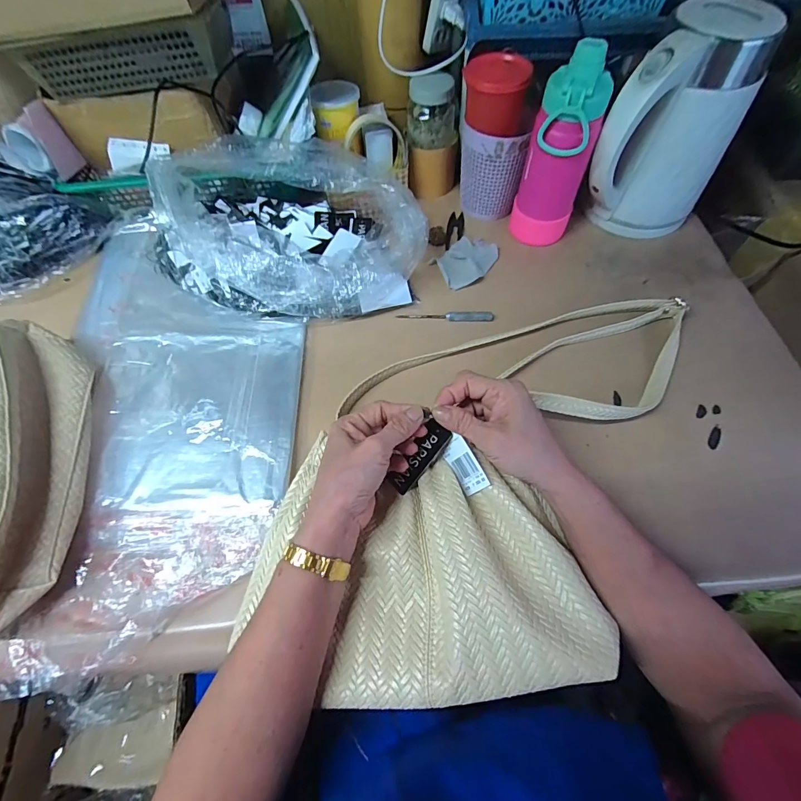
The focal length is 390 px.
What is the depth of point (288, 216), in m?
0.42
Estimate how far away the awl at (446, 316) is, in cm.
49.6
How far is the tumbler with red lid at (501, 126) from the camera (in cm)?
51.8
